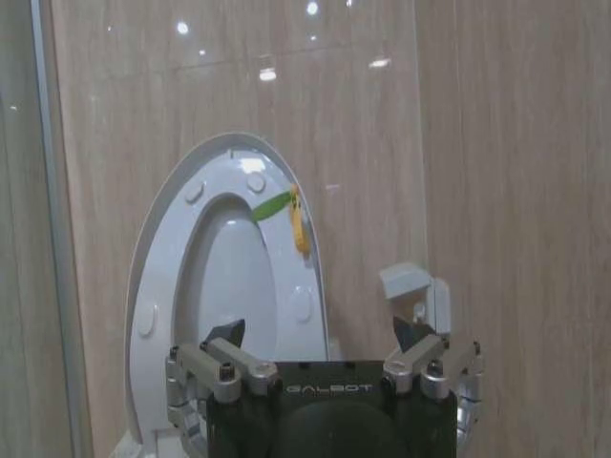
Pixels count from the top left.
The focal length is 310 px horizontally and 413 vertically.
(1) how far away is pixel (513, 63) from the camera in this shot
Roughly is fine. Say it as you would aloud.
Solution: Forty-five centimetres.
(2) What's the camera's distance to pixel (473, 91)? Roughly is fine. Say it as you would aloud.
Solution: Fifty-seven centimetres.
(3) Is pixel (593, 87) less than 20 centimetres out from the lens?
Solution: No.
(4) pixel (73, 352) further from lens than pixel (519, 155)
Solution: Yes.
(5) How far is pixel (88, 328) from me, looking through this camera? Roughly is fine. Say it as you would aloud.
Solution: Ninety-three centimetres.
